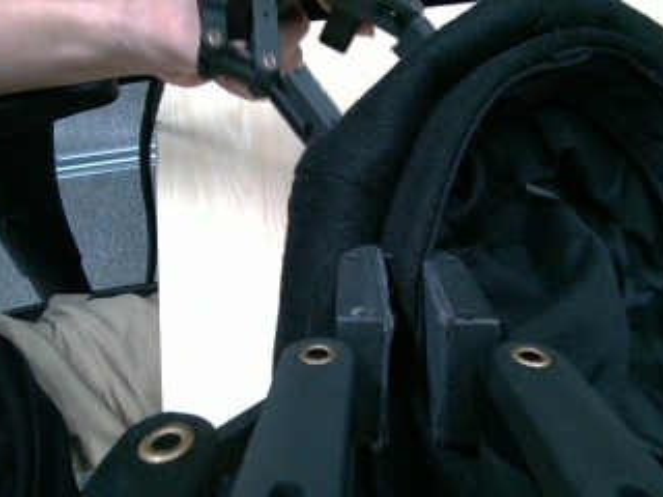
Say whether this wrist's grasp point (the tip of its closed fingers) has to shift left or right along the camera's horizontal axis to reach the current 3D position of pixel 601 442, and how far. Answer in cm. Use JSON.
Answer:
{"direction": "right", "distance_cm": 1.7}

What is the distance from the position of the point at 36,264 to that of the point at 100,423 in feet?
0.745

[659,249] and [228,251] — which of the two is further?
[228,251]

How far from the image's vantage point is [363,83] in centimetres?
40.8

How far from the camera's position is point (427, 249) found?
95 millimetres

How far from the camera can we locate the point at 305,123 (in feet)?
0.606

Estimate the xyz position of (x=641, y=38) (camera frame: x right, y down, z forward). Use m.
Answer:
(0.097, -0.066, 0.135)

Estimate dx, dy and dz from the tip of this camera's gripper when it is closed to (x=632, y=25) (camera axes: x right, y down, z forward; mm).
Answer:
(79, -77, 22)

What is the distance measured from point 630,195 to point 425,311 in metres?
0.139

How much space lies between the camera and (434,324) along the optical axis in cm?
8.0

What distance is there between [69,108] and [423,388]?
378mm

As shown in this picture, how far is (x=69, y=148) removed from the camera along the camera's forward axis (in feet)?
4.273

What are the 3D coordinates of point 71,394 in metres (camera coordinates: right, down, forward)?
(-0.198, 0.112, 0.350)

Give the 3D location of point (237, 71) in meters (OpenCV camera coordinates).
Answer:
(-0.039, -0.075, 0.191)

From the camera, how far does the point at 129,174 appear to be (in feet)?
4.092

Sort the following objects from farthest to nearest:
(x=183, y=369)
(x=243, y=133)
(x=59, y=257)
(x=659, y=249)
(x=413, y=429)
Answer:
(x=59, y=257) > (x=243, y=133) > (x=183, y=369) > (x=659, y=249) > (x=413, y=429)

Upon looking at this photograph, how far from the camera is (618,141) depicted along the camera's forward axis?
0.558 ft

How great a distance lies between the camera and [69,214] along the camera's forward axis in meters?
1.186

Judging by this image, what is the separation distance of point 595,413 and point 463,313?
2.4 cm

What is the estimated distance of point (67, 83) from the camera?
0.322m

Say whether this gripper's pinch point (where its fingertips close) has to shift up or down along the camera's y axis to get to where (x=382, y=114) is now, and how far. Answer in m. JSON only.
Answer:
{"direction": "up", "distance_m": 0.039}

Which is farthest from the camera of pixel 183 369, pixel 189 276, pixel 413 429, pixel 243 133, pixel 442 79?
pixel 243 133

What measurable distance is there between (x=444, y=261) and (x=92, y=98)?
0.364m

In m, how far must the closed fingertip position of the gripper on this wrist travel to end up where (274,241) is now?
0.214

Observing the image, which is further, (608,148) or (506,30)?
(608,148)

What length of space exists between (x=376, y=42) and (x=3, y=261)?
3.538 feet

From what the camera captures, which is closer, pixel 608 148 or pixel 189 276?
pixel 608 148
